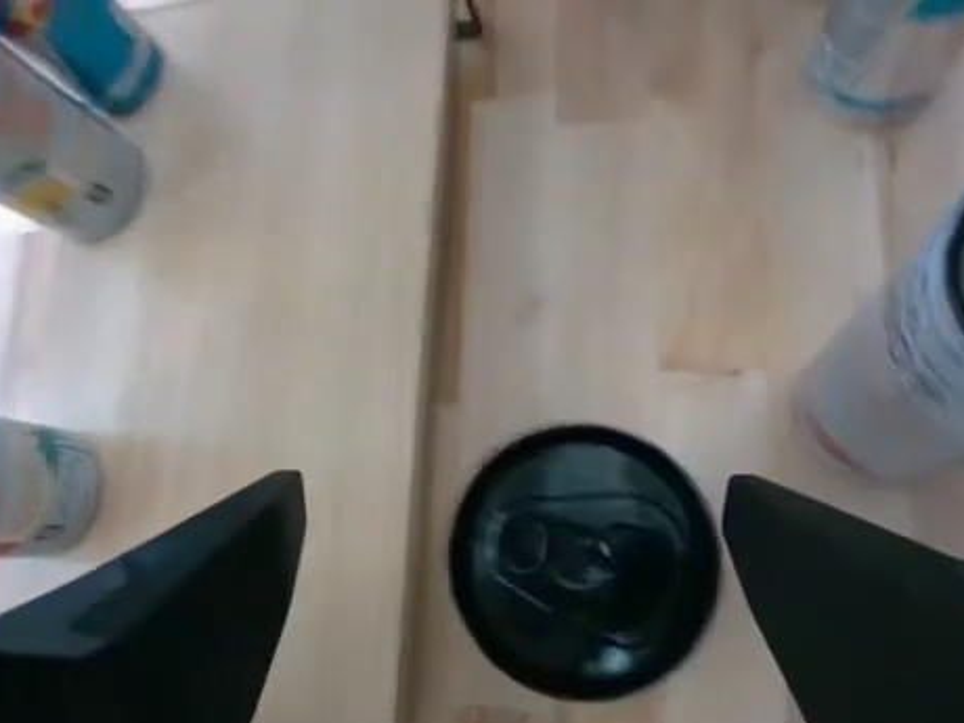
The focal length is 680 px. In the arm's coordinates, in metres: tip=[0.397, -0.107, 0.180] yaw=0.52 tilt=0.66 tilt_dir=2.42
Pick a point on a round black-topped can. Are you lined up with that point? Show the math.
Round black-topped can: at (585, 560)
Where the gripper would land, going straight down: (544, 517)
Gap right in the picture ~ 0.008 m
Gap up in the picture ~ -0.008 m
Picture right, in the arm's axes = (cos(yaw), sin(yaw)) = (cos(0.52), sin(0.52)) = (0.868, 0.497)
Picture up, in the arm's axes = (-sin(yaw), cos(yaw)) = (-0.497, 0.868)
Move = gap right * picture right + gap up * picture up = 0.008 * (0.868, 0.497) + (-0.008) * (-0.497, 0.868) = (0.011, -0.003) m
Goal = tip + move = (0.397, -0.107) + (0.011, -0.003) = (0.408, -0.110) m
Distance to move = sqrt(0.011**2 + (-0.003)**2) = 0.011 m
Lined up (within 0.02 m)? 0.011 < 0.02, so yes
